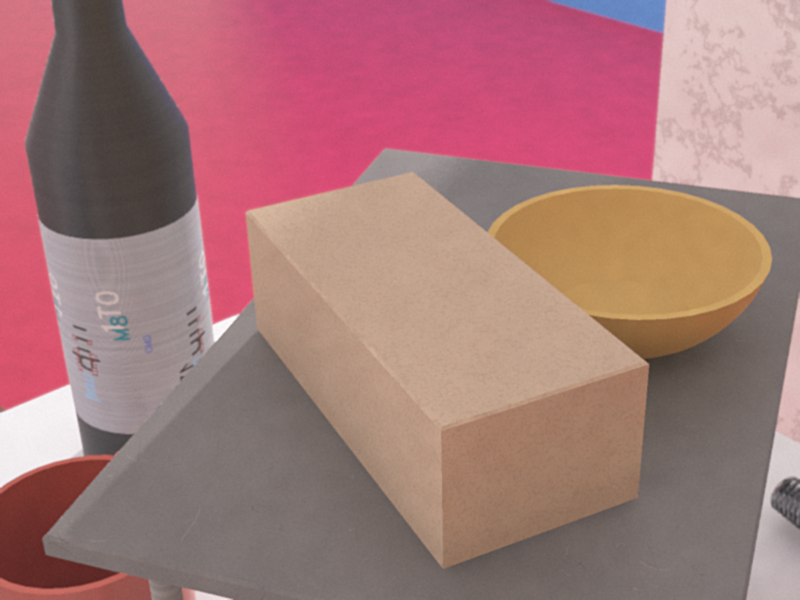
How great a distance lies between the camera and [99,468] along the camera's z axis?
1.798ft

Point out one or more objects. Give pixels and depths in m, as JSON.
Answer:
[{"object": "box", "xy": [447, 364], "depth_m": 0.351}]

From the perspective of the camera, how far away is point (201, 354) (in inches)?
25.51

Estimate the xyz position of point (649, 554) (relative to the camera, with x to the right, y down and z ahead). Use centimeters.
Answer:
(6.8, 7.0, 35.3)

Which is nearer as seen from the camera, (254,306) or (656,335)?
(656,335)

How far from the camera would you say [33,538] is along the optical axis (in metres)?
0.55

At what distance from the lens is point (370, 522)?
0.37 m

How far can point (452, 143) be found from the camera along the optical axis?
336.3 cm

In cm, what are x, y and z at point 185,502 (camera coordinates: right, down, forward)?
(-6.3, 5.9, 37.8)

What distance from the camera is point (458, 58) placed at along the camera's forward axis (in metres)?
3.91

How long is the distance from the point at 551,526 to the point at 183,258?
30.5cm

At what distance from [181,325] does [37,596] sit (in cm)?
18.2

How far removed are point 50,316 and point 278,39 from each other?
1717 millimetres

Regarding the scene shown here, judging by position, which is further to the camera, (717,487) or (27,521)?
(27,521)

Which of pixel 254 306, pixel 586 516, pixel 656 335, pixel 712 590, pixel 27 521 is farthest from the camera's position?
pixel 27 521

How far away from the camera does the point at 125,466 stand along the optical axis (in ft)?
1.29

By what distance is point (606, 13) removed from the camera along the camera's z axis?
4.20 meters

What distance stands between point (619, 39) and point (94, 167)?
362.0cm
